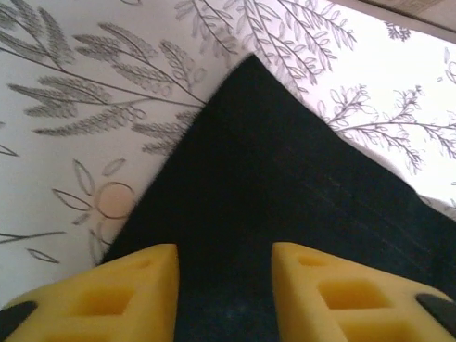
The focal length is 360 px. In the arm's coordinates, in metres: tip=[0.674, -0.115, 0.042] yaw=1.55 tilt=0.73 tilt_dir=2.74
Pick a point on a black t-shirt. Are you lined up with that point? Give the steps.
Black t-shirt: pixel (290, 183)
Spot straight below the gripper: (214, 254)
Gap right in the image ≈ 0.026 m
Gap up in the image ≈ 0.021 m
Image right, in the arm's axes = (cos(yaw), sin(yaw)) = (cos(1.55), sin(1.55)) = (0.021, 1.000)
Image up, in the arm's axes = (-sin(yaw), cos(yaw)) = (-1.000, 0.021)
Move = gap right · image right + gap up · image up = 0.026 · (0.021, 1.000) + 0.021 · (-1.000, 0.021) = (-0.020, 0.026) m
Target = tip + move = (0.674, -0.115) + (-0.020, 0.026) = (0.654, -0.089) m
Length of the move = √((-0.020)² + 0.026²) = 0.033 m
Lined up (within 0.02 m)? 0.033 ≥ 0.02, so no
